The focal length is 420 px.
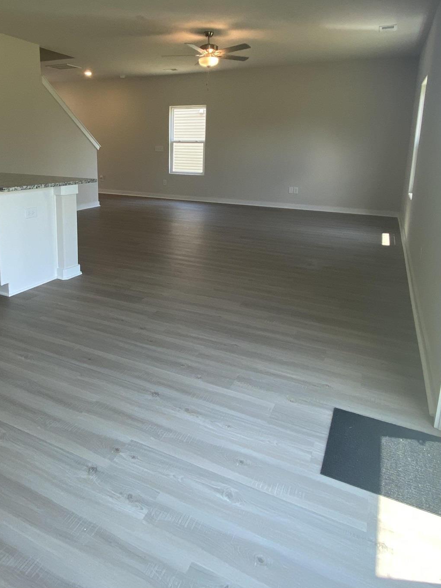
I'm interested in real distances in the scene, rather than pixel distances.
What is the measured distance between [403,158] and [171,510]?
7.62 metres

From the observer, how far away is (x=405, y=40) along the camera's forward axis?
231 inches

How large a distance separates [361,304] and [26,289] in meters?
2.94

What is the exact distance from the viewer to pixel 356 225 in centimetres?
713

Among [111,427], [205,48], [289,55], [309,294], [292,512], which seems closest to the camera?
[292,512]

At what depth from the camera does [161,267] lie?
447cm

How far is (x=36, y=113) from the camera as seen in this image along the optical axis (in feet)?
19.6

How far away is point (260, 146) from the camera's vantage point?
331 inches

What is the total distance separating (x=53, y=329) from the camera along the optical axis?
9.75 feet

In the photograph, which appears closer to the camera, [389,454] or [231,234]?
[389,454]

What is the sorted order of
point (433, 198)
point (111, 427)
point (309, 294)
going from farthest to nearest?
point (309, 294) > point (433, 198) > point (111, 427)

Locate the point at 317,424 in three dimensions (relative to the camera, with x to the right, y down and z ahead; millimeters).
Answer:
(455, 605, 2237)

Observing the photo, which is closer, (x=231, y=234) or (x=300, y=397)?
(x=300, y=397)

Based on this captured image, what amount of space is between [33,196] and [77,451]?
240 cm

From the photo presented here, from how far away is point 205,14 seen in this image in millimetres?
4395

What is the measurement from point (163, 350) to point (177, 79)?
301 inches

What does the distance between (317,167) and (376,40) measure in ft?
8.77

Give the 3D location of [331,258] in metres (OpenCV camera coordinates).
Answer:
(1.28, -0.47, 5.14)

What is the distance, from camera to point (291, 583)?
1501mm

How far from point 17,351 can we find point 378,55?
732cm

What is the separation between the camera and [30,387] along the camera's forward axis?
2.31m

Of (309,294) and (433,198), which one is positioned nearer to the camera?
(433,198)

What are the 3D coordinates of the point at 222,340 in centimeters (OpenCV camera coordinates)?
(-1, 29, 298)
